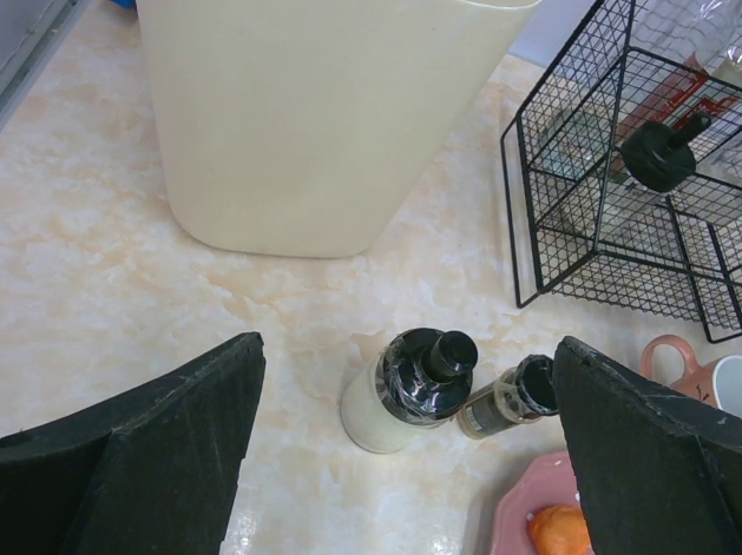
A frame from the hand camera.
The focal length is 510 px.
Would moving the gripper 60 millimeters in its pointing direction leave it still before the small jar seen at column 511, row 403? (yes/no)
Yes.
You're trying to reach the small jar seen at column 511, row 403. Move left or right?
Right.
